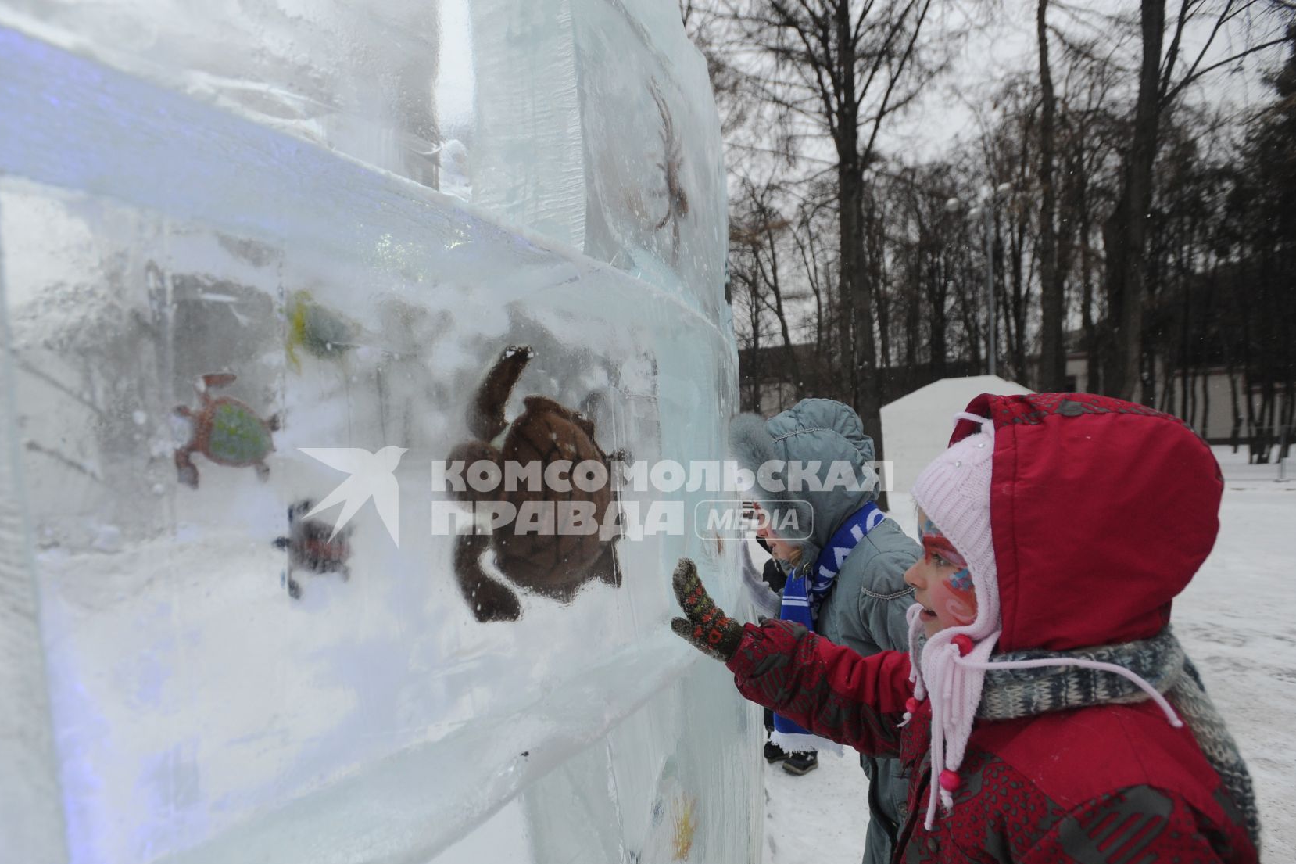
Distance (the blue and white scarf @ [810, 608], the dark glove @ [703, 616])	0.480 metres
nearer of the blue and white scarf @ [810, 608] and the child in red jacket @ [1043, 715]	the child in red jacket
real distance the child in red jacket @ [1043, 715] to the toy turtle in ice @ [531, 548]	0.465 metres
